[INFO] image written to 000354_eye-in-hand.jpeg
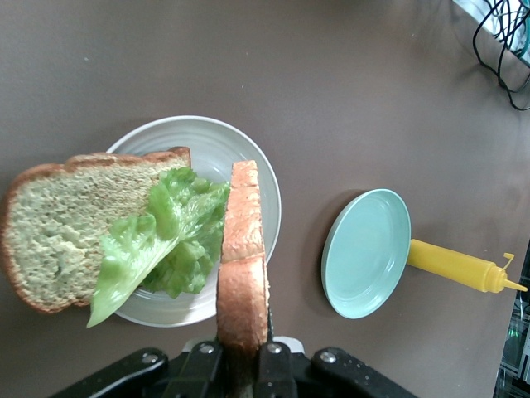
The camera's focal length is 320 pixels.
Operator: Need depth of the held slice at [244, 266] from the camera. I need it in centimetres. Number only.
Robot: 12
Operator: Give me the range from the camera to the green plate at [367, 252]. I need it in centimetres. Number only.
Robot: 50
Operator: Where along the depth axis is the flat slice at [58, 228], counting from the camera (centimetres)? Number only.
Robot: 21
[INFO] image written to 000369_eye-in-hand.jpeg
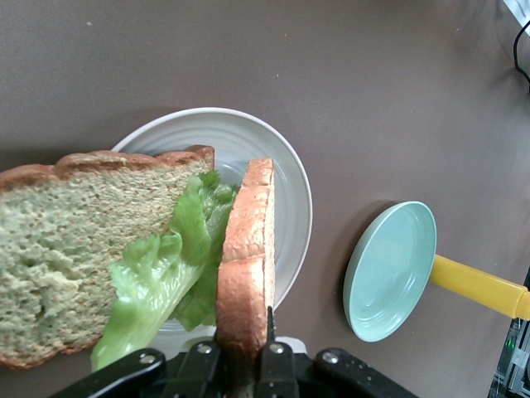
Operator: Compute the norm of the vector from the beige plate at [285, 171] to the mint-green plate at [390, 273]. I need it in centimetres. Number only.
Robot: 28
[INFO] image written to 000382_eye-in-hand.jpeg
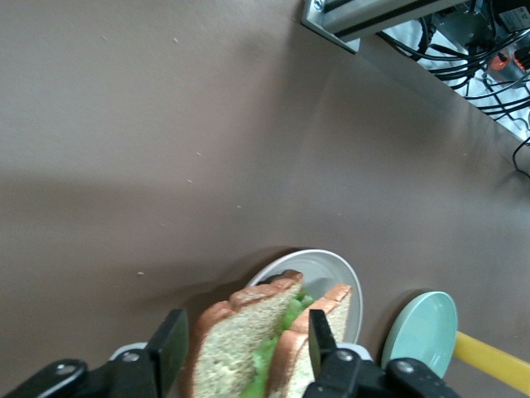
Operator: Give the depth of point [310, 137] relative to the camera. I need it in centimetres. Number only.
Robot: 35
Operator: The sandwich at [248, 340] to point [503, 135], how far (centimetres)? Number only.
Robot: 65
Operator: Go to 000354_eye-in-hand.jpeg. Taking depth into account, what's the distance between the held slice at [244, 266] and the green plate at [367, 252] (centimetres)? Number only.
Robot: 42
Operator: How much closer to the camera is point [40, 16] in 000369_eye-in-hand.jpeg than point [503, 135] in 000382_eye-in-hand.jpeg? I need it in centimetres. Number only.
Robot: 46
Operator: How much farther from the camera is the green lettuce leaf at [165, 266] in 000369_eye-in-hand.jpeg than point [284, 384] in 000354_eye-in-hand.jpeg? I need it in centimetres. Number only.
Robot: 8
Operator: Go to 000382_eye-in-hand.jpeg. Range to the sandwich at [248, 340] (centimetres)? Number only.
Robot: 28
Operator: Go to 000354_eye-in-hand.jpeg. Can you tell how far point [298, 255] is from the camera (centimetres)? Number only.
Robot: 42
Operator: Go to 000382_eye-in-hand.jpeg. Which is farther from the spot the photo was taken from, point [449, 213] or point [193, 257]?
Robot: point [449, 213]
